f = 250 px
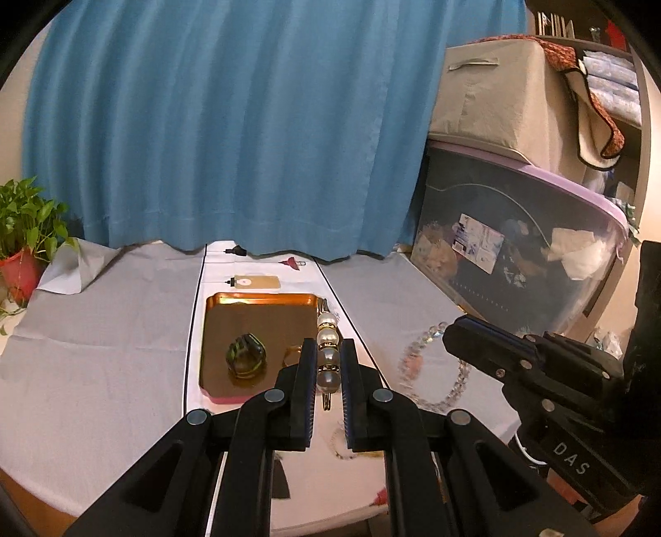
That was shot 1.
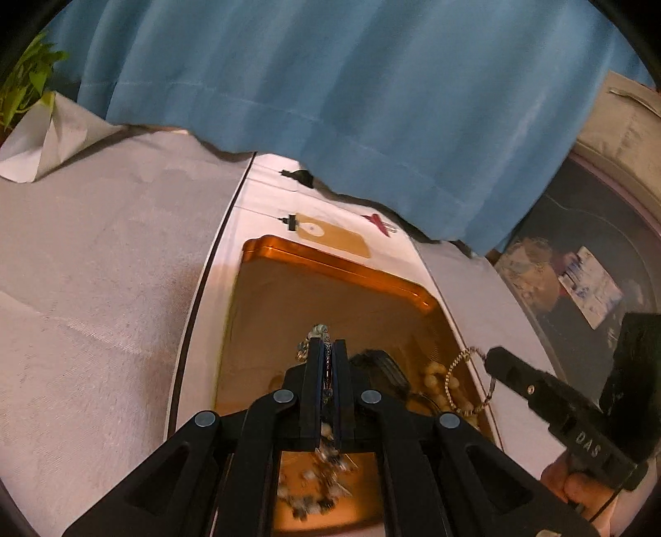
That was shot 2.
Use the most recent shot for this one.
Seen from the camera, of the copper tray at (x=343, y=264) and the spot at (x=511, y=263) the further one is the spot at (x=511, y=263).
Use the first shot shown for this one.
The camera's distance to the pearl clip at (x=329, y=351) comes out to 12 cm.
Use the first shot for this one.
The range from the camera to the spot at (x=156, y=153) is 49 cm.
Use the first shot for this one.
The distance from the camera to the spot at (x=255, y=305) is 52 cm.
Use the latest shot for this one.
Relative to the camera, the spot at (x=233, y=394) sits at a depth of 15 cm.
